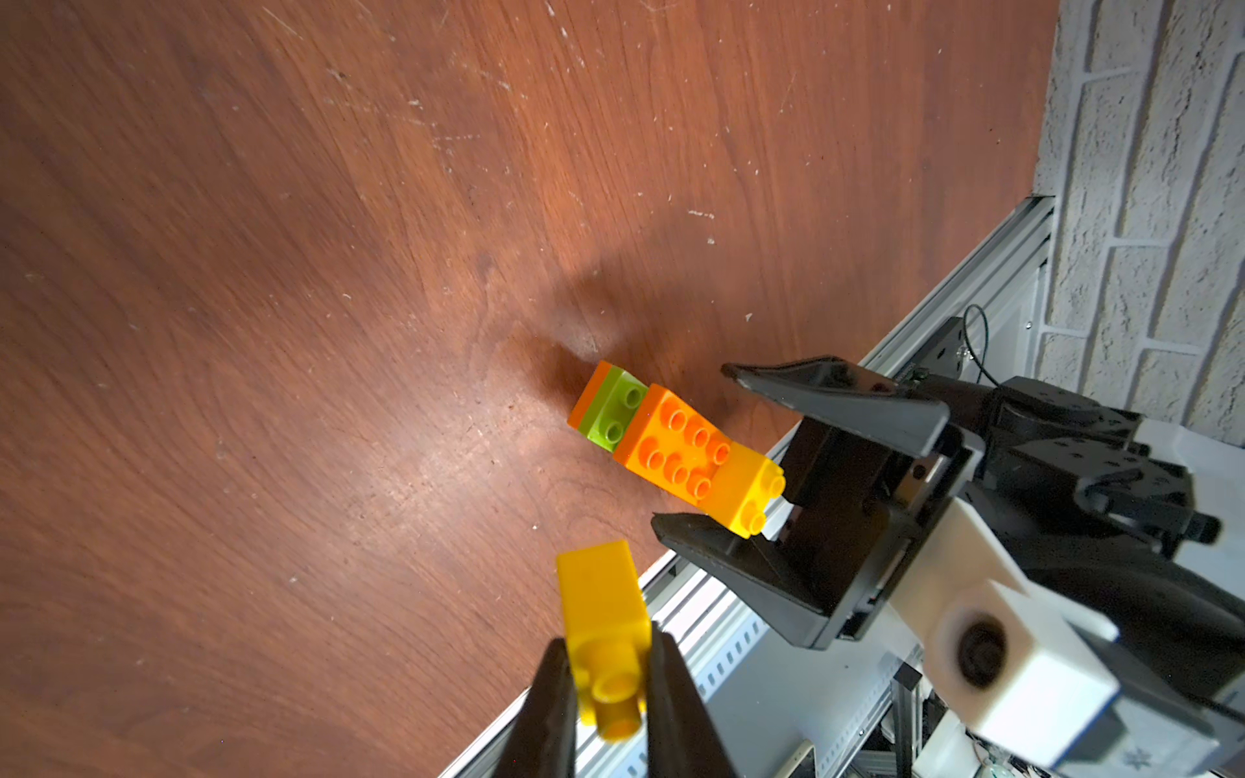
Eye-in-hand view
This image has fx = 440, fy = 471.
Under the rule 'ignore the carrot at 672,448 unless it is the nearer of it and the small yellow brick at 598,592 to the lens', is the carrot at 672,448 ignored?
yes
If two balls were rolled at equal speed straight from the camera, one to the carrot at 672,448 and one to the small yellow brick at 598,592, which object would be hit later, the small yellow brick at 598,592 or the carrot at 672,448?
the carrot
